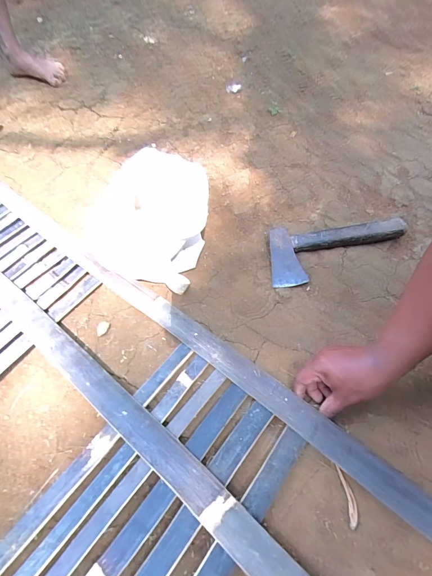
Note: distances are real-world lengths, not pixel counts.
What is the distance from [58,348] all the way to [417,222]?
0.711m

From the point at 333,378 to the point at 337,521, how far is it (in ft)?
0.583

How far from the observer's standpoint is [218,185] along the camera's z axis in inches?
29.76

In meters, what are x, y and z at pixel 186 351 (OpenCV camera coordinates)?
(-0.048, 0.104, 0.510)

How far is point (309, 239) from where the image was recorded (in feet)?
2.006

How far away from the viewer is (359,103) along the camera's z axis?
0.860m

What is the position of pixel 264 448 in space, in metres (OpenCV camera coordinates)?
(0.069, 0.226, 0.443)

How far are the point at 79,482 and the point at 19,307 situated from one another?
32.4cm

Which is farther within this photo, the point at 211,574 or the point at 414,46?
the point at 414,46

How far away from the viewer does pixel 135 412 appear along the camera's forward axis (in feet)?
1.478

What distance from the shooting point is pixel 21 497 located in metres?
0.442

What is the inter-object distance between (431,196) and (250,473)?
645mm

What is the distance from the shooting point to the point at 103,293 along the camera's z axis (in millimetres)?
607

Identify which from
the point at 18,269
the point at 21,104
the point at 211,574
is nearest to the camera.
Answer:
the point at 211,574

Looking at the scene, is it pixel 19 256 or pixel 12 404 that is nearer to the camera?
pixel 12 404

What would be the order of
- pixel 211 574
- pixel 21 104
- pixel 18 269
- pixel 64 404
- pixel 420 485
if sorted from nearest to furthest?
pixel 211 574 → pixel 420 485 → pixel 64 404 → pixel 18 269 → pixel 21 104

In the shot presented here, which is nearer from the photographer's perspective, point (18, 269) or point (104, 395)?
point (104, 395)

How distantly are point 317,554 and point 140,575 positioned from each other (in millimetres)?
213

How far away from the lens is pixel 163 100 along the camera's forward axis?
3.160ft

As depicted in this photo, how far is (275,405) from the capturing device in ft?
1.478

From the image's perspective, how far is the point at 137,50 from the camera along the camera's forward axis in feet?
3.723

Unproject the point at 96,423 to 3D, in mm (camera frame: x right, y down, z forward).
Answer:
(-185, 209, 485)

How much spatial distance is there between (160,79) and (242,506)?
1.162m
